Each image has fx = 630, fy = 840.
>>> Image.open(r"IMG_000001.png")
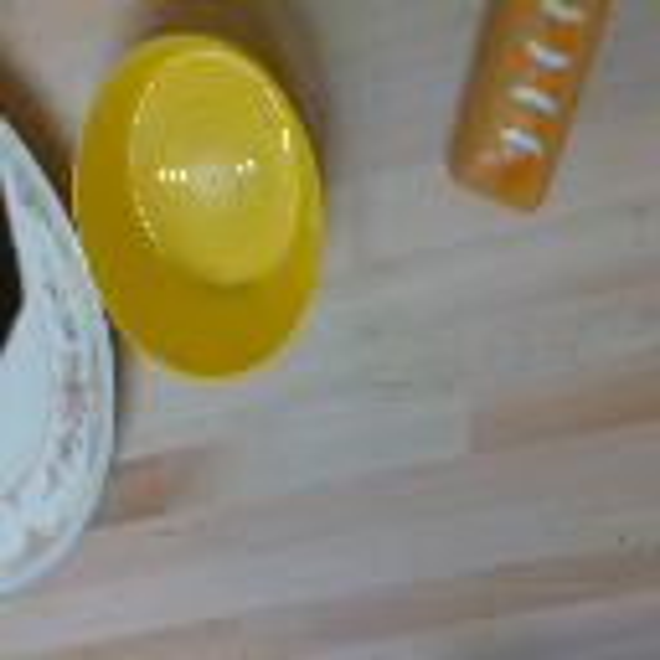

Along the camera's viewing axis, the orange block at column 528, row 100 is 28.2 cm out.
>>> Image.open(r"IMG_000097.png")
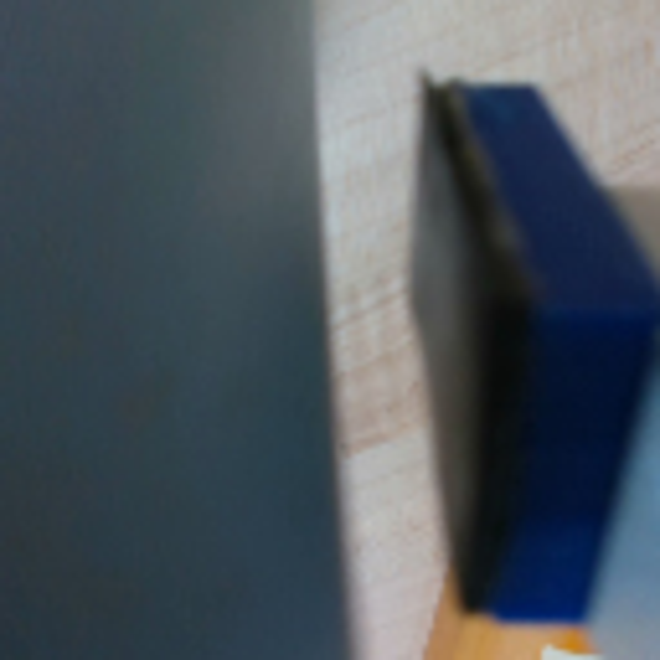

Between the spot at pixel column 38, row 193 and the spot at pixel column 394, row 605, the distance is 11.3 cm.
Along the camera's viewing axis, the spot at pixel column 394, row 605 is 16.6 cm out.
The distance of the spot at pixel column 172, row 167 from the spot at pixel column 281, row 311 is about 2.9 cm.
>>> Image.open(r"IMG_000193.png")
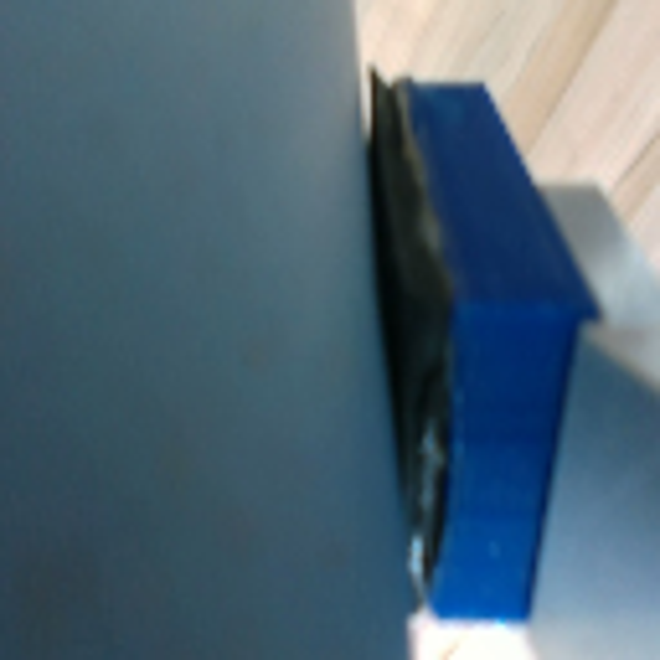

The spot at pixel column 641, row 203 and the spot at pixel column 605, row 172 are 3.7 cm apart.
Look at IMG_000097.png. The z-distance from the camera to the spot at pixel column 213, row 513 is 14.6 cm.
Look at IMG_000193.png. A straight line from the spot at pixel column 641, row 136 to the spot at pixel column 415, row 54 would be 16.3 cm long.
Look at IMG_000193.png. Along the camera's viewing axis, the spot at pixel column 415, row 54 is 37.5 cm out.
